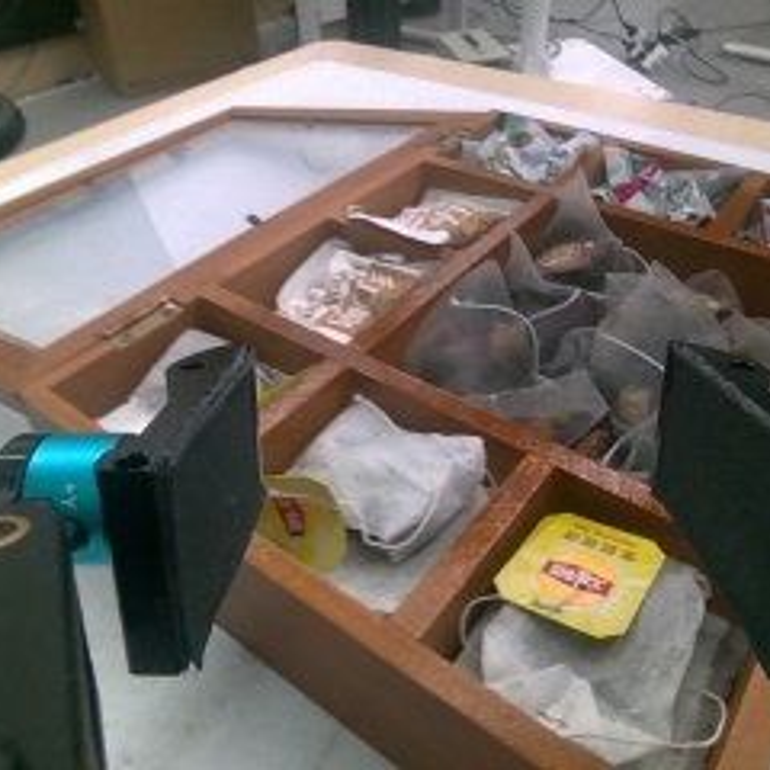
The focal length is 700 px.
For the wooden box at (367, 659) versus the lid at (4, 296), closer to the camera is the wooden box.
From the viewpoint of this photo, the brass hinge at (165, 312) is 21.8 centimeters away.
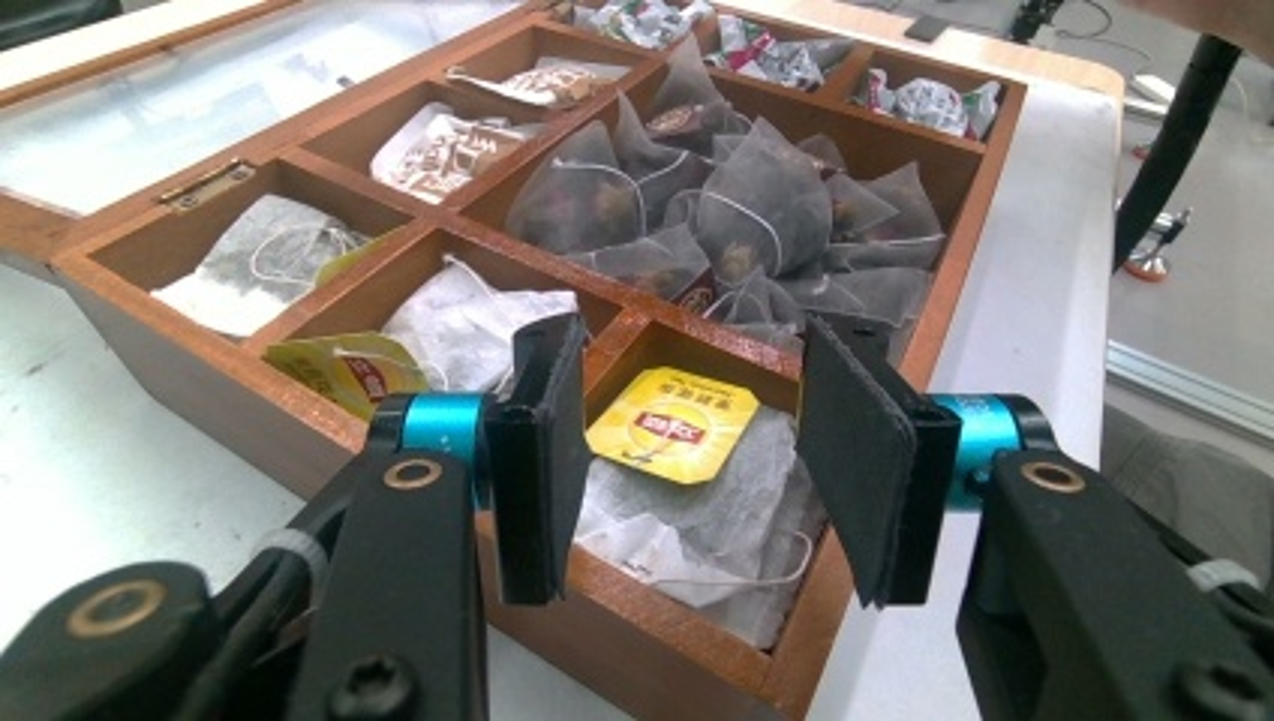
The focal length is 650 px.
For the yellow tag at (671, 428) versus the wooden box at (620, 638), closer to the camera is the wooden box.
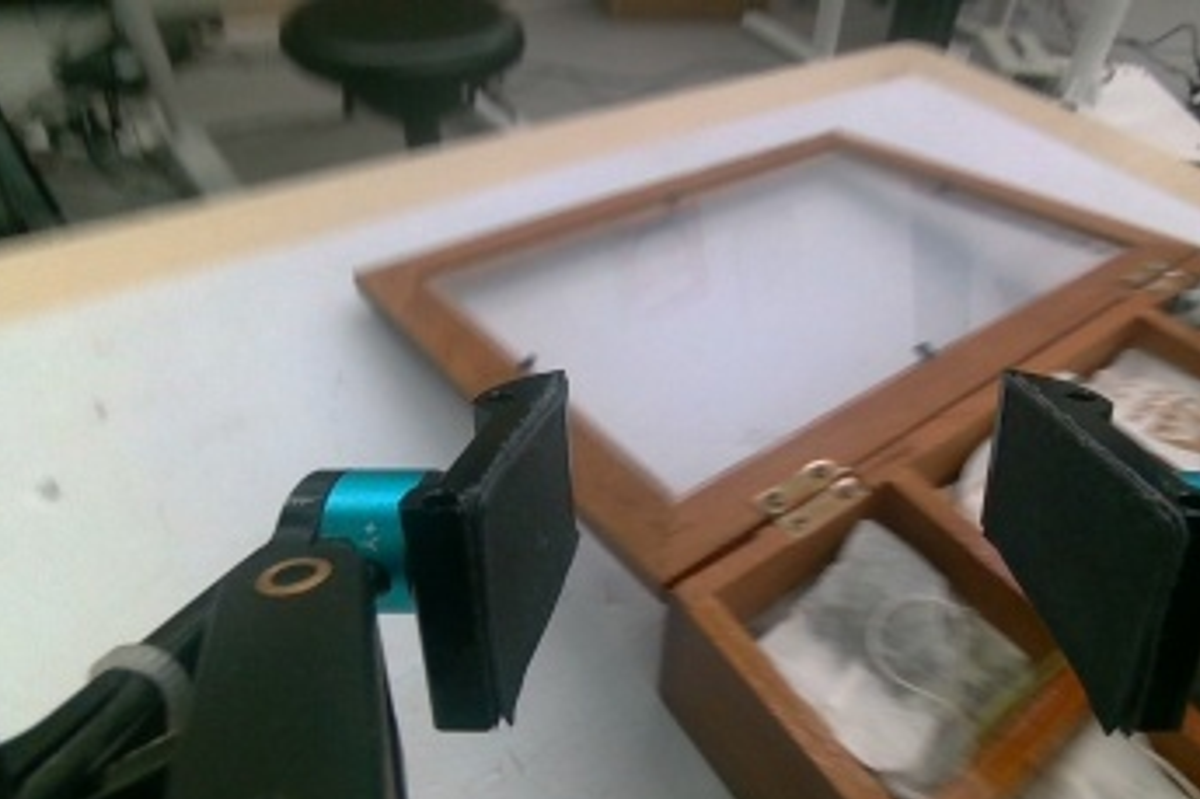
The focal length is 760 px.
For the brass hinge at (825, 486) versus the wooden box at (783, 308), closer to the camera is the brass hinge.
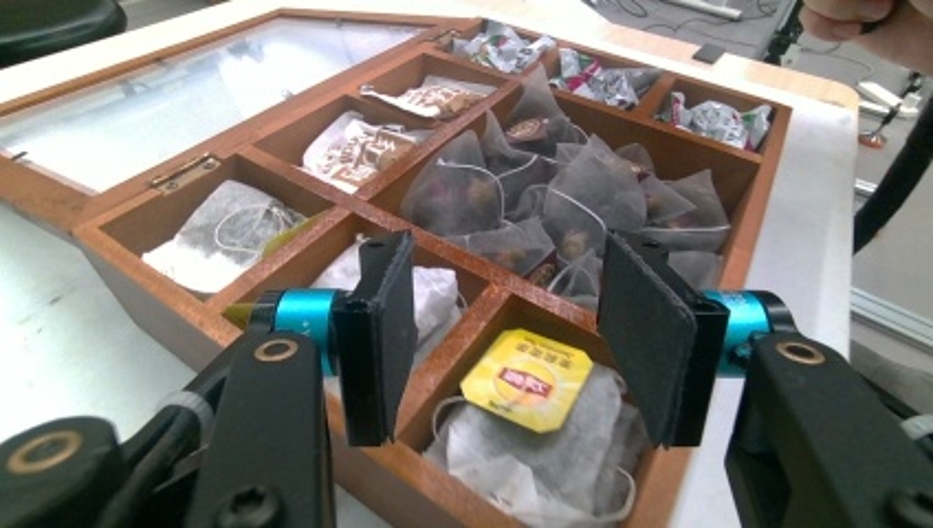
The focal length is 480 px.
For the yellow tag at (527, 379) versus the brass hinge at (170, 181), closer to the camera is the yellow tag.
